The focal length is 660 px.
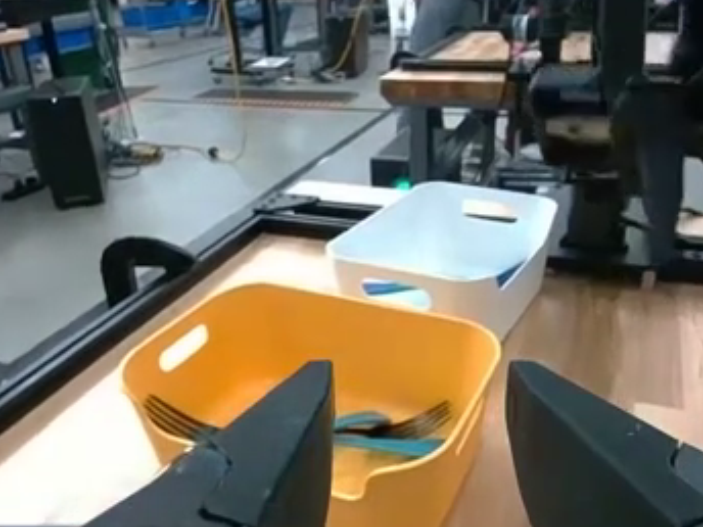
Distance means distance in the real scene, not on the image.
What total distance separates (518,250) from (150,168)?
3765mm

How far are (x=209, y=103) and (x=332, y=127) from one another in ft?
4.39

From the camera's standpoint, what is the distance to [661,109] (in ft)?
0.92

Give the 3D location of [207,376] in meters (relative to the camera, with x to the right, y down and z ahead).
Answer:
(-0.098, 0.078, 0.453)

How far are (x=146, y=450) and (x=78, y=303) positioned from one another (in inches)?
90.80

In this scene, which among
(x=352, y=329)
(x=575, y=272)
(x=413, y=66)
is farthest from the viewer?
(x=413, y=66)

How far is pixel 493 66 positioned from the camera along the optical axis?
5.707 feet

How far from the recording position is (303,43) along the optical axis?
225.19 inches

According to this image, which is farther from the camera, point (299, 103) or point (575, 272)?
point (299, 103)

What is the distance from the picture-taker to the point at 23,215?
11.480 feet

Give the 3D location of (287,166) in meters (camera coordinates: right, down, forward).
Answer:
(-0.378, -0.570, 3.928)

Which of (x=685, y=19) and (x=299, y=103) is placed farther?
(x=299, y=103)

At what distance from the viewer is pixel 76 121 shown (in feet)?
11.24

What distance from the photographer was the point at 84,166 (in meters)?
3.51

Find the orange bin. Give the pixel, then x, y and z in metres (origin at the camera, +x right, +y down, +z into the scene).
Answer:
(405, 346), at (0.035, 0.054, 0.432)

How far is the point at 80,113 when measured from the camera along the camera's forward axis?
3410 millimetres

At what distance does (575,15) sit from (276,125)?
317.0 cm

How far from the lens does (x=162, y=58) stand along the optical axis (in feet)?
19.45
